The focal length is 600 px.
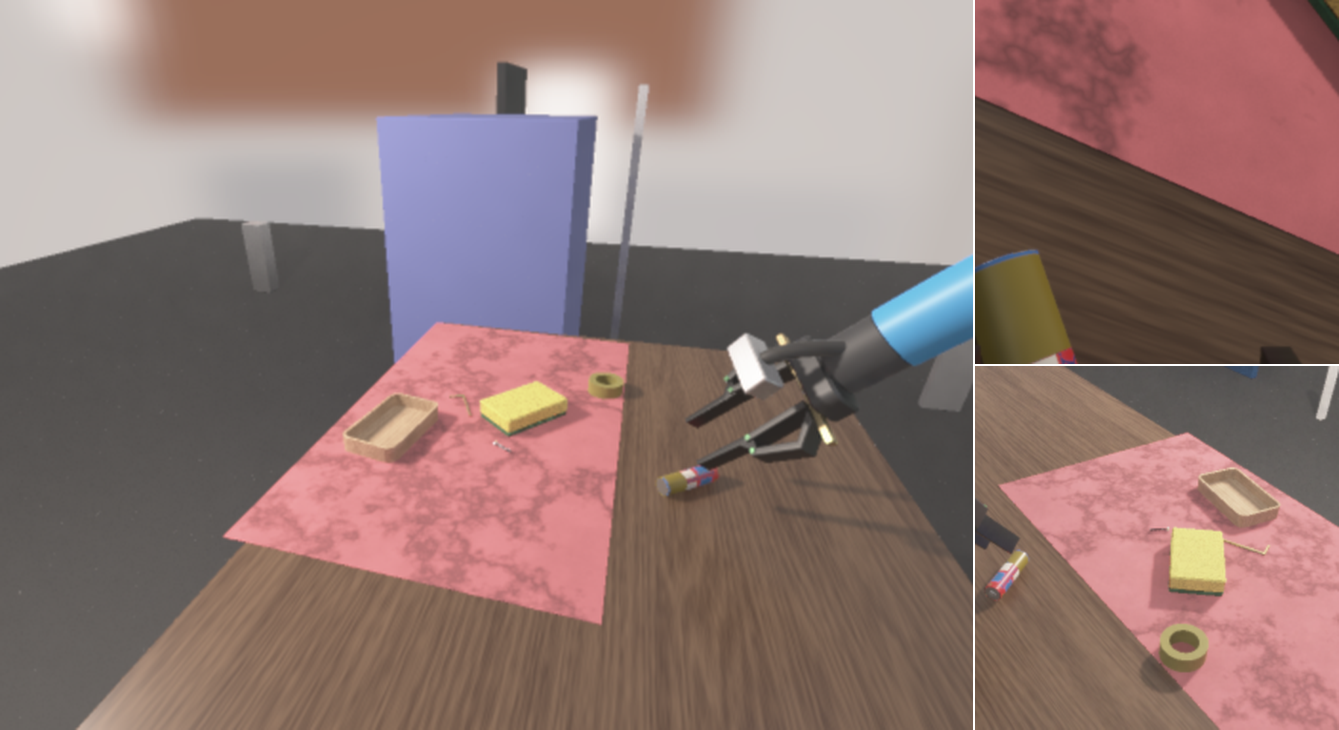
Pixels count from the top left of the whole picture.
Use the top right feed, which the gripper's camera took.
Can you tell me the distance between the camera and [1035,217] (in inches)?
6.91

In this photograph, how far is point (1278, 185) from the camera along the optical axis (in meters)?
0.22

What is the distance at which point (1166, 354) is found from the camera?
0.587 feet

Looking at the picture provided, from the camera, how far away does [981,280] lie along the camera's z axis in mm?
144

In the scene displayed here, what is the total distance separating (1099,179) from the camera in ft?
0.62

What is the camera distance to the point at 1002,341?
0.14 m

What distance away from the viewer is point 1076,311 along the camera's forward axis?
0.17 metres
